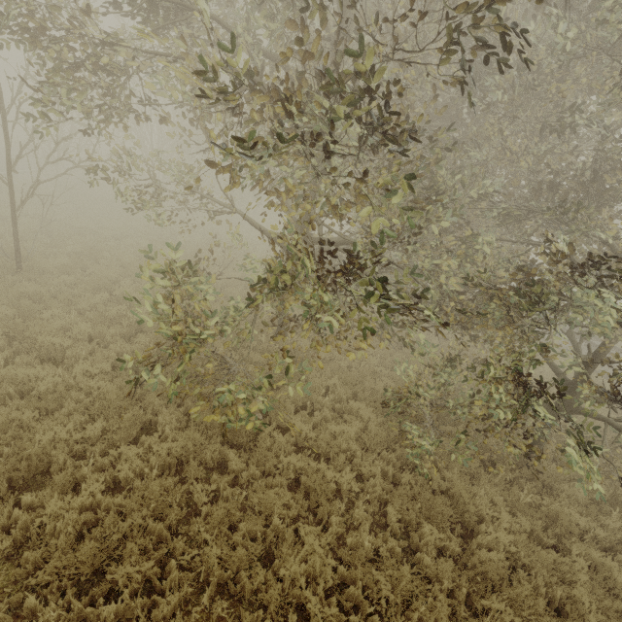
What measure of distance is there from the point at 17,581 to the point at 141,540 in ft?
4.73

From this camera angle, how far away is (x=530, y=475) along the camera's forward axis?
716 cm

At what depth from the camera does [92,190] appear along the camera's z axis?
2228cm

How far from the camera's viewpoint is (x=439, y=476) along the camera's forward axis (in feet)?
20.8

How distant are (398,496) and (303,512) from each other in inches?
75.0

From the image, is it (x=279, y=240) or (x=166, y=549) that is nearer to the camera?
(x=279, y=240)

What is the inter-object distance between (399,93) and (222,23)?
5.18 metres

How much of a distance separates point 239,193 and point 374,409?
18.7 metres

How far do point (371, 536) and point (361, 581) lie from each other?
0.59 meters

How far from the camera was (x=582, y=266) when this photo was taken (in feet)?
12.1

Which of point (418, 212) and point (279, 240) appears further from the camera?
point (279, 240)

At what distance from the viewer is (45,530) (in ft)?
14.2

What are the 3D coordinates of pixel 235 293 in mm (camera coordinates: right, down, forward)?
(-2937, -663, 12125)

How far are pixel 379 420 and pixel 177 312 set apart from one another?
536 cm

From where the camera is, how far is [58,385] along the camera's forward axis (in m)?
6.04

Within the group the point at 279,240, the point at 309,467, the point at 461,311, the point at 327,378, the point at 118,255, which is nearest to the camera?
the point at 279,240

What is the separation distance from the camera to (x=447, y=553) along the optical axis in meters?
5.30

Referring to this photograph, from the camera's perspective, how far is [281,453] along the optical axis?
617 cm

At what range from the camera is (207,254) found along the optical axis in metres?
15.7

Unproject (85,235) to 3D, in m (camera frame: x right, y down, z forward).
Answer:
(-10.46, -3.49, 14.40)

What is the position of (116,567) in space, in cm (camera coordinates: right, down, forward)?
(-257, 338, 411)

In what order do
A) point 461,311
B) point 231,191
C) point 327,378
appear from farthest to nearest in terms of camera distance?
point 231,191 > point 327,378 > point 461,311

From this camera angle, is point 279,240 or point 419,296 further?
point 419,296
